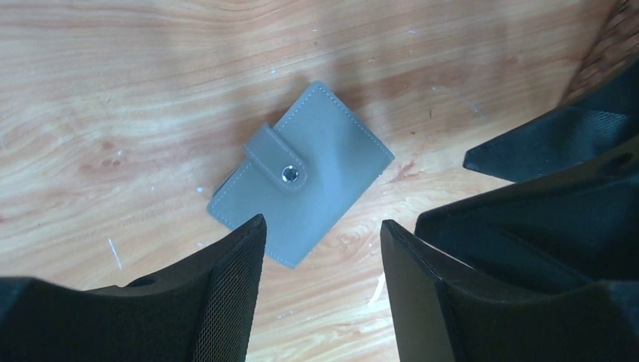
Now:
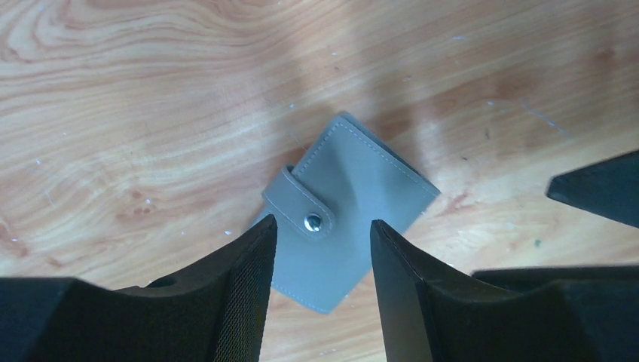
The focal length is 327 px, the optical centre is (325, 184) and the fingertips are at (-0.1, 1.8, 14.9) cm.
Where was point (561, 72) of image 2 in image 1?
[484, 69]
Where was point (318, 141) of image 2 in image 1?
[299, 101]
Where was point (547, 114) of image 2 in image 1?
[473, 102]
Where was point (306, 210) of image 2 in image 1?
[284, 162]
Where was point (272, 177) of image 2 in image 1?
[251, 134]
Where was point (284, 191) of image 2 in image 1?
[265, 145]
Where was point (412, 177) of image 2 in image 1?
[375, 141]
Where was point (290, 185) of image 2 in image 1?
[271, 139]
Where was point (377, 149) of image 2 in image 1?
[349, 113]
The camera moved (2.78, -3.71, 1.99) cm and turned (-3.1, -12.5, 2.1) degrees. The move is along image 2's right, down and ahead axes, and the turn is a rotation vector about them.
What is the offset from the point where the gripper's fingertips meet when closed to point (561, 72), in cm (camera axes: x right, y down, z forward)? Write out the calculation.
Match in image 1: (484, 69)
Lens distortion: small
Corrected for the turn = (484, 69) rotated by (3.1, 12.5, -2.1) degrees = (584, 21)
Parallax in y = 21 - 72 = -51 px
Pixels from centre = 21 - 184 = -163 px
Depth = (focal length · move down - pixels from centre · move ahead) / parallax = (327 · (-3.71) - (-163) · 1.99) / (-51) = (-1213.17 - (-324.37)) / (-51) = -888.8 / (-51) = 17.4 cm
Right of the camera ≈ 12.8 cm
Down from the camera ≈ -6.1 cm
From the fingertips = (right, down, depth) - fingertips = (12.8, -6.1, 17.4) - (-0.1, 1.8, 14.9) = (12.9, -7.9, 2.5) cm
Between the fingers? no
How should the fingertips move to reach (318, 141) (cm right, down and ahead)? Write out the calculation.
Match in image 1: (299, 101)
Lens distortion: small
Corrected for the turn = (299, 101) rotated by (3.1, 12.5, -2.1) degrees = (367, 81)
Parallax in y = 81 - 141 = -60 px
Pixels from centre = 81 - 184 = -103 px
Depth = (focal length · move down - pixels from centre · move ahead) / parallax = (327 · (-3.71) - (-103) · 1.99) / (-60) = (-1213.17 - (-204.97)) / (-60) = -1008.2 / (-60) = 16.8 cm
Right of the camera = (x - centre x) · depth / focal length = (318 - 325) · 16.8 / 327 = -0.4 cm
Down from the camera = (y - centre y) · depth / focal length = (141 - 184) · 16.8 / 327 = -2.2 cm
From the fingertips = (right, down, depth) - fingertips = (-0.4, -2.2, 16.8) - (-0.1, 1.8, 14.9) = (-0.3, -4.0, 1.9) cm
Between the fingers? no
